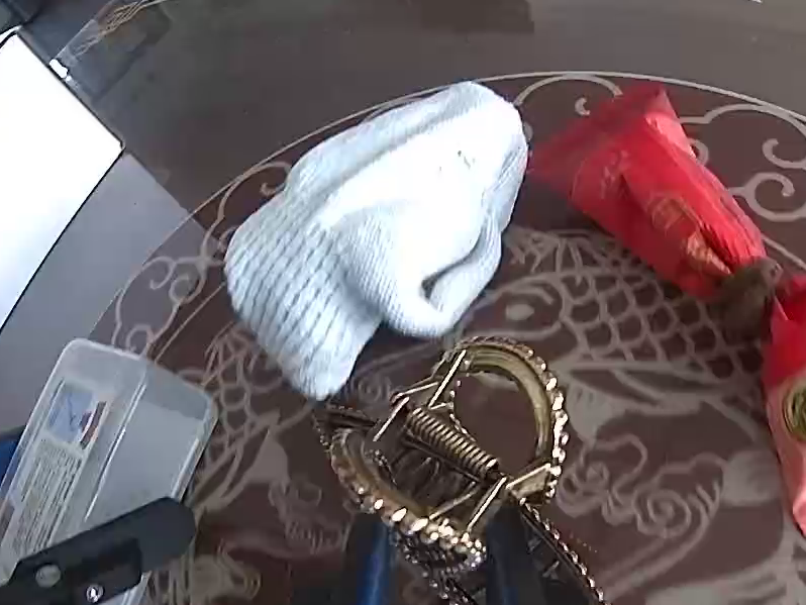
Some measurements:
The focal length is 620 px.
Counting objects from the left edge of the photo, would the red candy-shaped pouch be counted before the pale blue knitted sock at (371, 228)? -> no
Suppose the robot is aiming for the pale blue knitted sock at (371, 228) but is positioned above the red candy-shaped pouch by mistake. To fix this, should it move right or left? -> left
